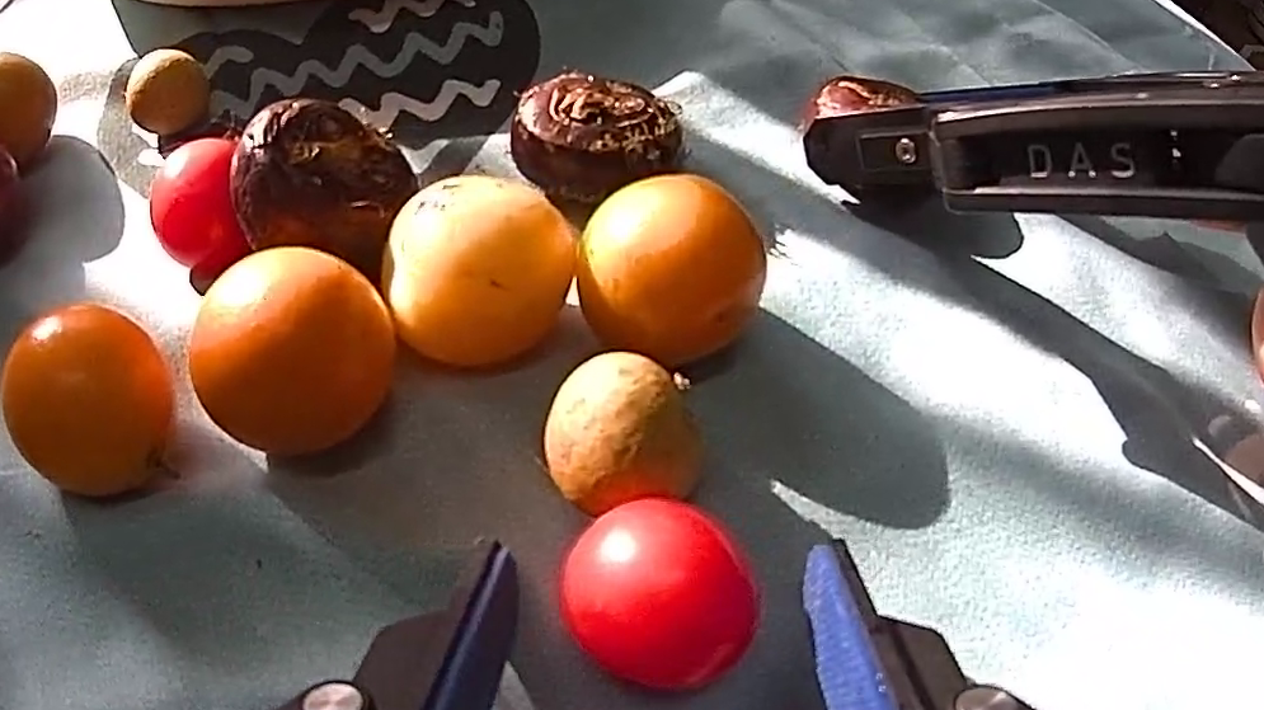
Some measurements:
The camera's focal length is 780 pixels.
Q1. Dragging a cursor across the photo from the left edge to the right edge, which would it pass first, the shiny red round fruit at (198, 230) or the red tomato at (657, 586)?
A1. the shiny red round fruit

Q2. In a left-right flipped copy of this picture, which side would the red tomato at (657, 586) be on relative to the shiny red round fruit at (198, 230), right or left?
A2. left

